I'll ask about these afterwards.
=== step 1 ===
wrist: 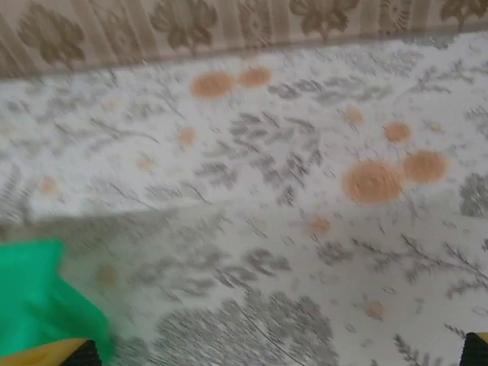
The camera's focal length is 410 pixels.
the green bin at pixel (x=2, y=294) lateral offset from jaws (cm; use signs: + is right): -15
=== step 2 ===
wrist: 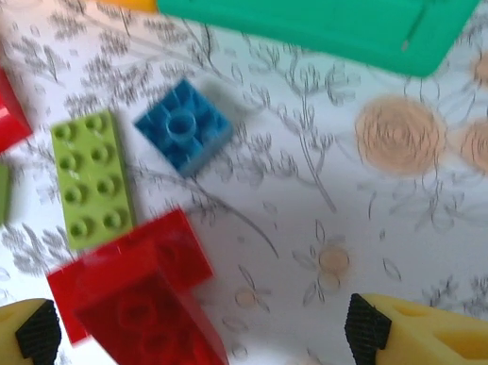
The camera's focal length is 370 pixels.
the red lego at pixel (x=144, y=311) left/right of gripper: left
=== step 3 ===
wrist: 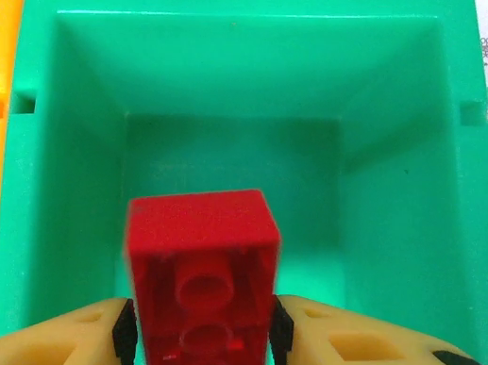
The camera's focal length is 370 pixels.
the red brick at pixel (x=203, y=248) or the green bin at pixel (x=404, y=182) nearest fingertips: red brick
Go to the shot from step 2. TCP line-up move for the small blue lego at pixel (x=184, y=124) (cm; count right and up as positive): -1, 2
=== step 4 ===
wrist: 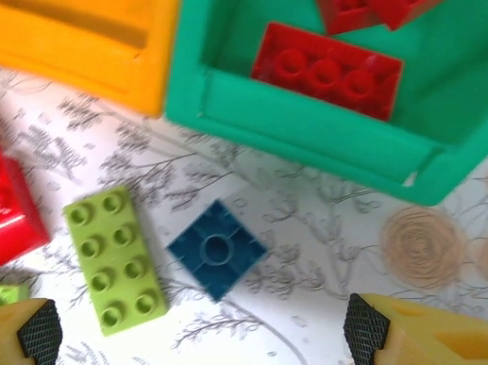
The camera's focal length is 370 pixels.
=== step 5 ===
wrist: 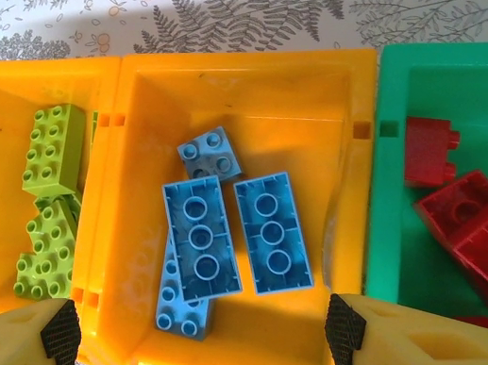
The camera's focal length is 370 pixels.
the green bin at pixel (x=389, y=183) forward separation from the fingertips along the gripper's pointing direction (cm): 5
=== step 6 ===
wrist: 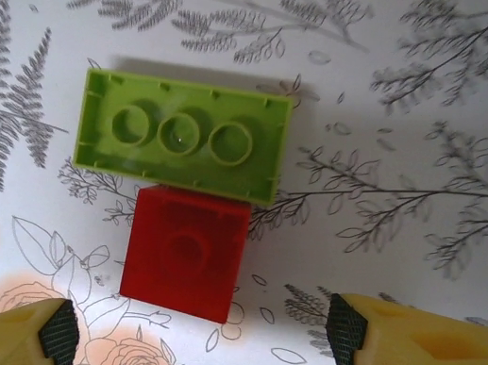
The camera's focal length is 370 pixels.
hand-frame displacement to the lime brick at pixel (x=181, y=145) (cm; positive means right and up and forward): -1, 3, 4
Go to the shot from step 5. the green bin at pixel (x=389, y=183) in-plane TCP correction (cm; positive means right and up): 7, 1
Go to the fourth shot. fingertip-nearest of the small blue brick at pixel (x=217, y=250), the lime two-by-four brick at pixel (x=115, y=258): small blue brick
